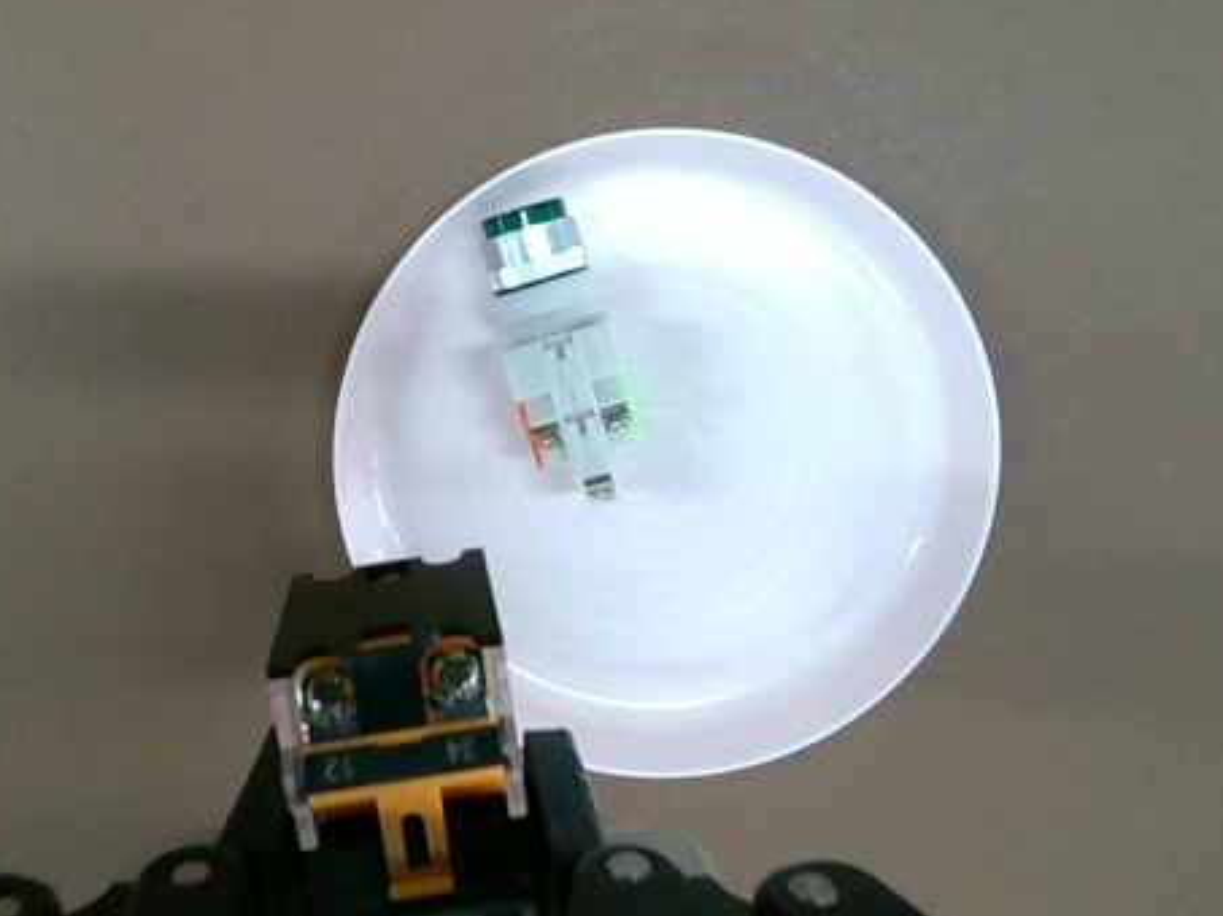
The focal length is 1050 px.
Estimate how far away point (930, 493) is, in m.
0.298
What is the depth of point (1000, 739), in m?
0.316
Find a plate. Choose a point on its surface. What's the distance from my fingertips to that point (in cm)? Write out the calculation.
Where the fingertips would meet: pixel (423, 782), depth ~ 16.4 cm
Plate: pixel (705, 620), depth ~ 31.3 cm
Ahead = object depth - fingertip depth = 31.3 - 16.4 = 14.9 cm
Right of the fingertips ~ 7.5 cm
Down from the fingertips ~ 0.6 cm
Distance = sqrt(ahead**2 + right**2 + down**2) = sqrt(14.9**2 + 7.5**2 + 0.6**2) = 16.7 cm
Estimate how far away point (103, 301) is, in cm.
31.0
